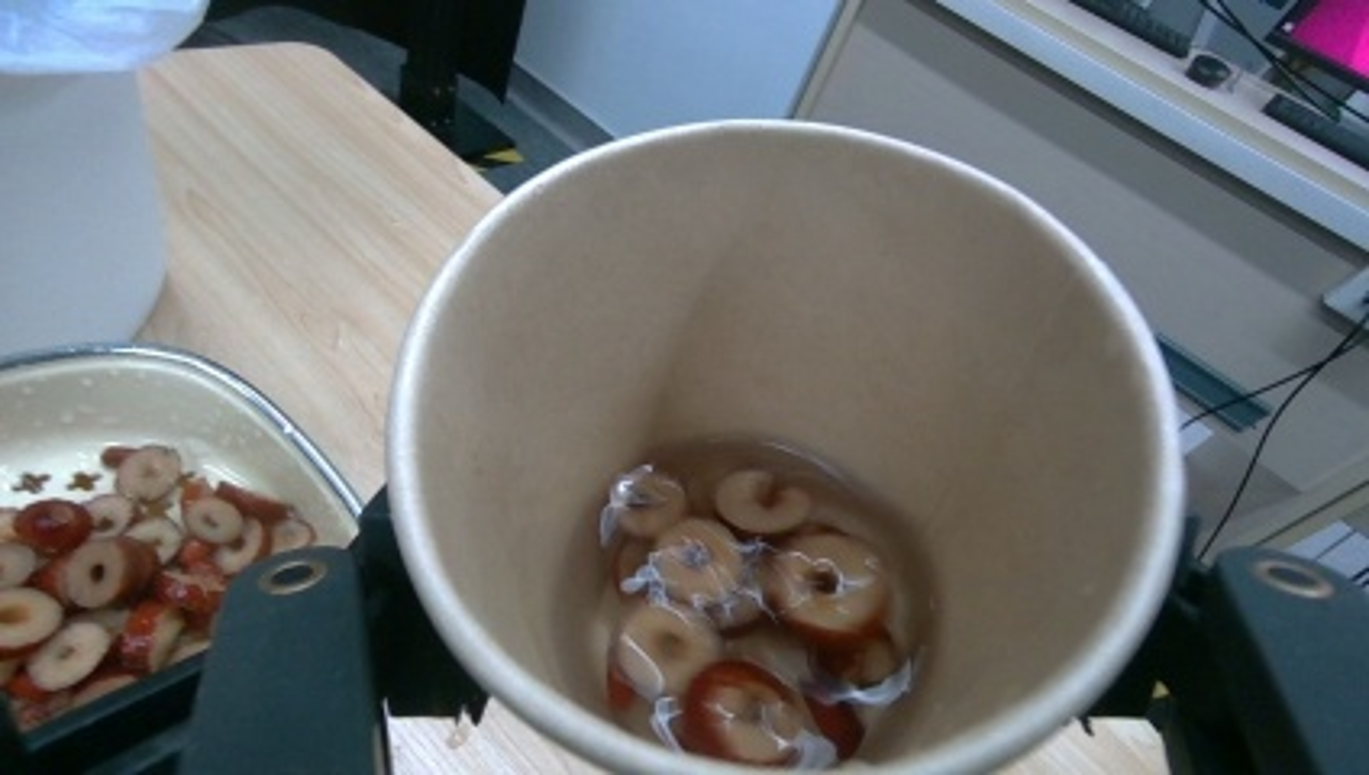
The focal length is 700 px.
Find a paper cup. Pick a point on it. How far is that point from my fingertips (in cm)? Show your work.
Where the fingertips would meet: at (738, 428), depth ≈ 11.2 cm
Paper cup: at (792, 424), depth ≈ 14.6 cm
Ahead = object depth - fingertip depth = 14.6 - 11.2 = 3.4 cm
Right of the fingertips ≈ 1.4 cm
Down from the fingertips ≈ 0.1 cm
Distance = √(ahead² + right² + down²) = √(3.4² + 1.4² + 0.1²) = 3.7 cm
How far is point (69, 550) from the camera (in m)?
0.170
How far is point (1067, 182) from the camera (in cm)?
119.9
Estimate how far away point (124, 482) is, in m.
0.193
